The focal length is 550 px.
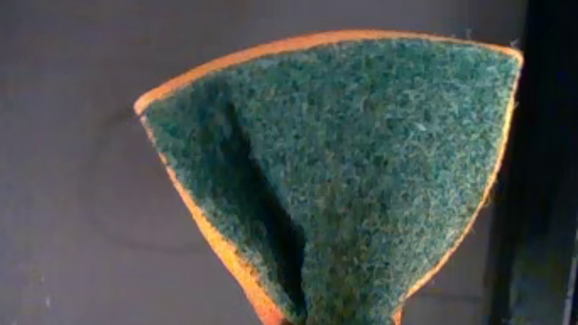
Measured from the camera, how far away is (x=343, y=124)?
0.081 metres

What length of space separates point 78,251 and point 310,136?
0.394 feet

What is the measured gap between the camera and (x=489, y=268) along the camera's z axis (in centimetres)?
16.5

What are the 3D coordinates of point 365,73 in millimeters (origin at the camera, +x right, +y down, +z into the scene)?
(12, -13, 82)

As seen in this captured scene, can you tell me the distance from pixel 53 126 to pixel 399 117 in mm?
126

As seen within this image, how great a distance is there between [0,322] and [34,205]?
0.039 meters

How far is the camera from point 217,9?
163mm

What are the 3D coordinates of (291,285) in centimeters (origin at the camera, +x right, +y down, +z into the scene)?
(0.1, 1.8, 8.1)

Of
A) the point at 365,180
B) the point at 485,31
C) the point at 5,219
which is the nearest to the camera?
the point at 365,180

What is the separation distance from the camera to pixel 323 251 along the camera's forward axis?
3.18 inches

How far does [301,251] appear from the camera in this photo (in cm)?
8.1

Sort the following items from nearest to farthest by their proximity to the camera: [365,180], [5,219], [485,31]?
1. [365,180]
2. [485,31]
3. [5,219]

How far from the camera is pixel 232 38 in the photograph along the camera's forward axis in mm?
164

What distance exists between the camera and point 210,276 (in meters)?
0.174

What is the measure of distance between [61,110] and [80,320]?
0.065m

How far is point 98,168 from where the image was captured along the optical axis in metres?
0.172

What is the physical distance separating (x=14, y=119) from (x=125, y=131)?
0.034m

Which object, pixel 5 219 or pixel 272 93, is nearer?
pixel 272 93

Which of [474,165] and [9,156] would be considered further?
[9,156]

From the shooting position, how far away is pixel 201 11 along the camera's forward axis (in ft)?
0.536

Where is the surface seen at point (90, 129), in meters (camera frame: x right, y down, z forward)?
(-0.059, -0.010, 0.171)

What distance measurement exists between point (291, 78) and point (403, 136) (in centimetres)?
1.9

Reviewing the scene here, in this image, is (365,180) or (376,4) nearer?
(365,180)
